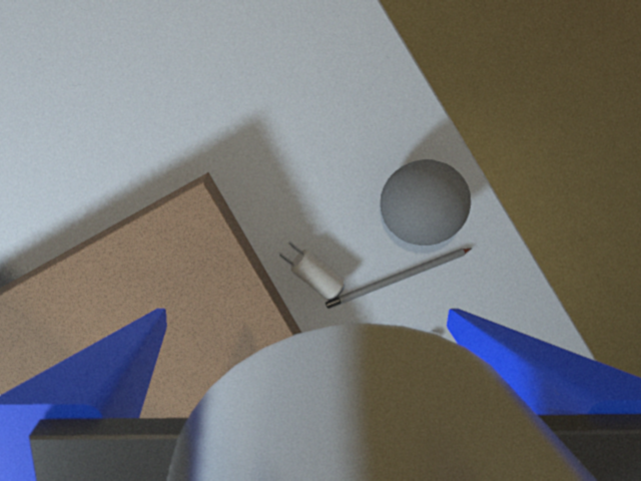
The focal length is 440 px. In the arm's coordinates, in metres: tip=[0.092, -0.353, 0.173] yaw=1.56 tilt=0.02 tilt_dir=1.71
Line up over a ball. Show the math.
Ball: at (425, 202)
Spot straight below the gripper: (272, 197)
Offset right in the picture ≈ 0.105 m
Offset up in the picture ≈ 0.009 m
Picture right, in the arm's axes = (cos(yaw), sin(yaw)) = (cos(1.56), sin(1.56)) = (0.011, 1.000)
Picture up, in the arm's axes = (-sin(yaw), cos(yaw)) = (-1.000, 0.011)
Move = offset right * picture right + offset up * picture up = 0.105 * (0.011, 1.000) + 0.009 * (-1.000, 0.011) = (-0.008, 0.105) m
New position = tip + move = (0.092, -0.353) + (-0.008, 0.105) = (0.084, -0.248) m
Distance to move = sqrt((-0.008)^2 + 0.105^2) = 0.105 m
Lined up to begin with (within 0.02 m)? 0.105 >= 0.02, so no
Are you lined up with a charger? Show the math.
Charger: at (315, 273)
Spot straight below the gripper: (272, 197)
Offset right in the picture ≈ 0.036 m
Offset up in the picture ≈ -0.059 m
Picture right, in the arm's axes = (cos(yaw), sin(yaw)) = (cos(1.56), sin(1.56)) = (0.011, 1.000)
Picture up, in the arm's axes = (-sin(yaw), cos(yaw)) = (-1.000, 0.011)
Move = offset right * picture right + offset up * picture up = 0.036 * (0.011, 1.000) + (-0.059) * (-1.000, 0.011) = (0.059, 0.035) m
New position = tip + move = (0.092, -0.353) + (0.059, 0.035) = (0.151, -0.318) m
Distance to move = sqrt(0.059^2 + 0.035^2) = 0.069 m
Lined up (within 0.02 m)? 0.069 >= 0.02, so no
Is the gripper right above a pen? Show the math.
Pen: at (397, 278)
Spot straight below the gripper: (272, 197)
Offset right in the picture ≈ 0.112 m
Offset up in the picture ≈ -0.071 m
Picture right, in the arm's axes = (cos(yaw), sin(yaw)) = (cos(1.56), sin(1.56)) = (0.011, 1.000)
Picture up, in the arm's axes = (-sin(yaw), cos(yaw)) = (-1.000, 0.011)
Move = offset right * picture right + offset up * picture up = 0.112 * (0.011, 1.000) + (-0.071) * (-1.000, 0.011) = (0.072, 0.111) m
New position = tip + move = (0.092, -0.353) + (0.072, 0.111) = (0.164, -0.242) m
Distance to move = sqrt(0.072^2 + 0.111^2) = 0.132 m
Lined up (within 0.02 m)? 0.132 >= 0.02, so no
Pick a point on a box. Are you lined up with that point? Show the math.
Box: at (125, 284)
Spot straight below the gripper: (272, 197)
Offset right in the picture ≈ -0.112 m
Offset up in the picture ≈ -0.055 m
Picture right, in the arm's axes = (cos(yaw), sin(yaw)) = (cos(1.56), sin(1.56)) = (0.011, 1.000)
Picture up, in the arm's axes = (-sin(yaw), cos(yaw)) = (-1.000, 0.011)
Move = offset right * picture right + offset up * picture up = -0.112 * (0.011, 1.000) + (-0.055) * (-1.000, 0.011) = (0.054, -0.113) m
New position = tip + move = (0.092, -0.353) + (0.054, -0.113) = (0.146, -0.466) m
Distance to move = sqrt(0.054^2 + (-0.113)^2) = 0.125 m
Lined up (within 0.02 m)? 0.125 >= 0.02, so no
